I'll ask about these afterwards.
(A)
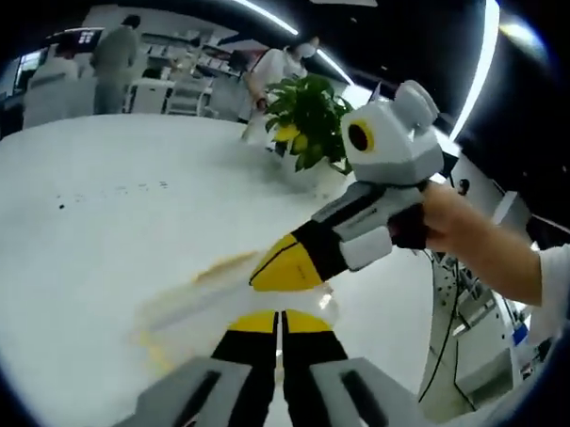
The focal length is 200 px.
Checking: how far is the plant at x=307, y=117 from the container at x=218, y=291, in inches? 16.1 in or so.
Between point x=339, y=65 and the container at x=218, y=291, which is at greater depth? Point x=339, y=65 lies farther out.
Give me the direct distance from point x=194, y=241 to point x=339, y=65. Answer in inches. The distance is about 225.1 in.
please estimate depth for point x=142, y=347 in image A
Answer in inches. The camera is 4.8 in from point x=142, y=347 in image A.
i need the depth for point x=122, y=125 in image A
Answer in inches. 17.8 in, roughly.
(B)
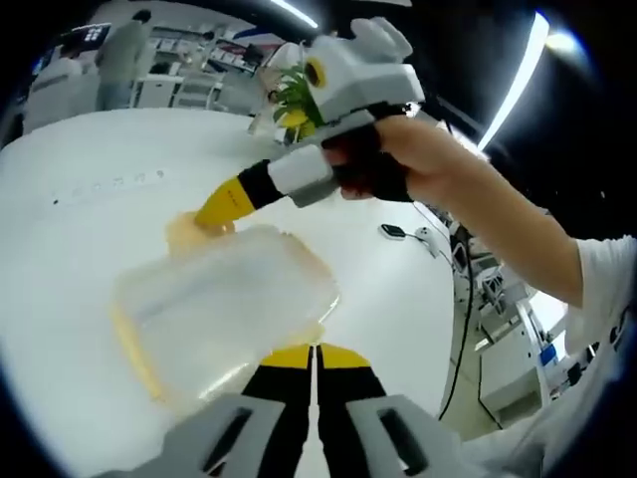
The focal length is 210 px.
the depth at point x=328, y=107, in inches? The camera is 5.2 in from point x=328, y=107.
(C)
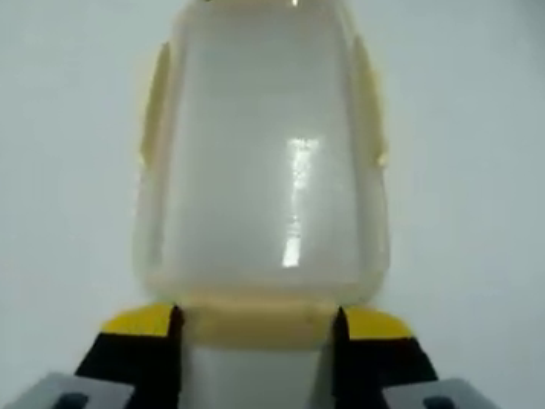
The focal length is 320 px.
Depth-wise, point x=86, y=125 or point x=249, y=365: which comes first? It's point x=249, y=365.
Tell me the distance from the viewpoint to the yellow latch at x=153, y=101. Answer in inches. Approximately 6.4 in.
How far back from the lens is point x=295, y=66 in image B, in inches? I'd estimate 14.1 in.
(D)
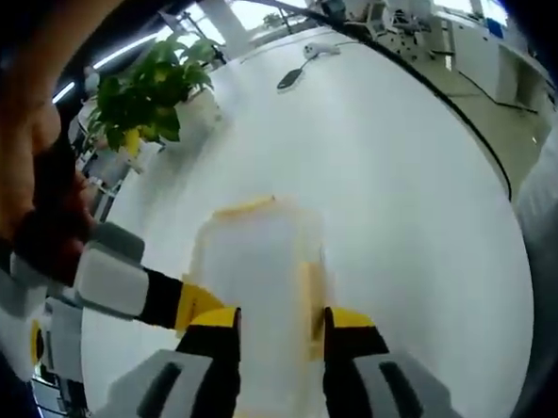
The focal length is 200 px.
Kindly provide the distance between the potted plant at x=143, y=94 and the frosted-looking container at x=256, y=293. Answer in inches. It's about 16.8 in.
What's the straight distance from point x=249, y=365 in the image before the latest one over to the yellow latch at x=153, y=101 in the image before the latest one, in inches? Just about 5.6 in.
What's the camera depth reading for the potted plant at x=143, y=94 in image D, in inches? About 11.4 in from the camera.
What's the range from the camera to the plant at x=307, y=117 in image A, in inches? I'd estimate 16.9 in.
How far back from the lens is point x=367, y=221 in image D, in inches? Around 7.5 in.
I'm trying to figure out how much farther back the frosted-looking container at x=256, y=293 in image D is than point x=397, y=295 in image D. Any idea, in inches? Close to 2.4 in.
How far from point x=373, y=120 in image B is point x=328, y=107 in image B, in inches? That's roughly 2.0 in.
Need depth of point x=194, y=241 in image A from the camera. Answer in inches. The camera is 10.4 in from point x=194, y=241 in image A.
